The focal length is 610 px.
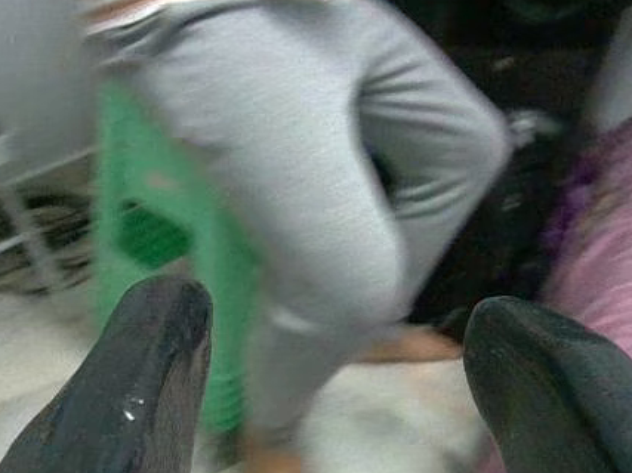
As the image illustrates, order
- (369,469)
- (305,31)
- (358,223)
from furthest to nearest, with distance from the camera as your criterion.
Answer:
(369,469) > (305,31) > (358,223)

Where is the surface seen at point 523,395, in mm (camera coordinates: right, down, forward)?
(29, 23, 84)

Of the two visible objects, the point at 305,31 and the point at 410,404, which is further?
the point at 410,404

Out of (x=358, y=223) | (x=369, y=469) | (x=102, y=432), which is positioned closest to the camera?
(x=102, y=432)

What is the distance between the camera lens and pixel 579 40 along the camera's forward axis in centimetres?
104.0

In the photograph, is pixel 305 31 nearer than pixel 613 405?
No

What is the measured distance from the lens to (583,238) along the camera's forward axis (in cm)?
92.1

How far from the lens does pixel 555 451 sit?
73 millimetres

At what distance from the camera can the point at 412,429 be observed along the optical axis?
3.238 feet

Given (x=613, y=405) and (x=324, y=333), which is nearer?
(x=613, y=405)

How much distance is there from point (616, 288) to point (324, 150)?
15.66 inches

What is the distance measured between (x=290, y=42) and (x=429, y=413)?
666 mm

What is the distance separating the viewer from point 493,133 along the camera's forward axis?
2.945 feet

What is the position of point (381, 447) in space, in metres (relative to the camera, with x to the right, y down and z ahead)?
(0.105, 0.342, 0.952)

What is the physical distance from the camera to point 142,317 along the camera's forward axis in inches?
3.21

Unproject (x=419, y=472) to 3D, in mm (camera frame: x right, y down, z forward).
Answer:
(163, 372, 922)

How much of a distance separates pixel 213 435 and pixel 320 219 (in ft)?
1.652

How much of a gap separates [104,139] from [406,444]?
26.41 inches

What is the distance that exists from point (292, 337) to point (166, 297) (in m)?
0.562

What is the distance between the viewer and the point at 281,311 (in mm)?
631

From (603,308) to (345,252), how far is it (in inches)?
12.85

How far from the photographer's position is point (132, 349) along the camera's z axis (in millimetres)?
73

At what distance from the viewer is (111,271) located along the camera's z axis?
39.22 inches
